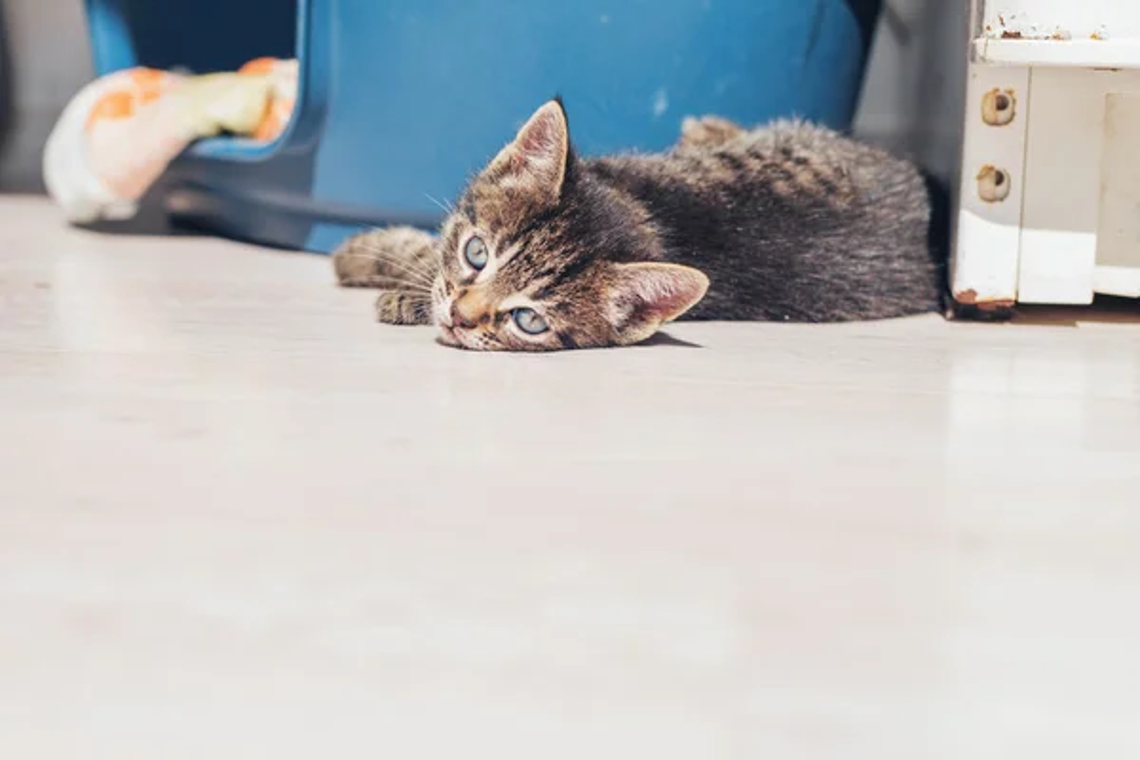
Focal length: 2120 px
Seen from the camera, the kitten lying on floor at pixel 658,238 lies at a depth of 0.94 meters.
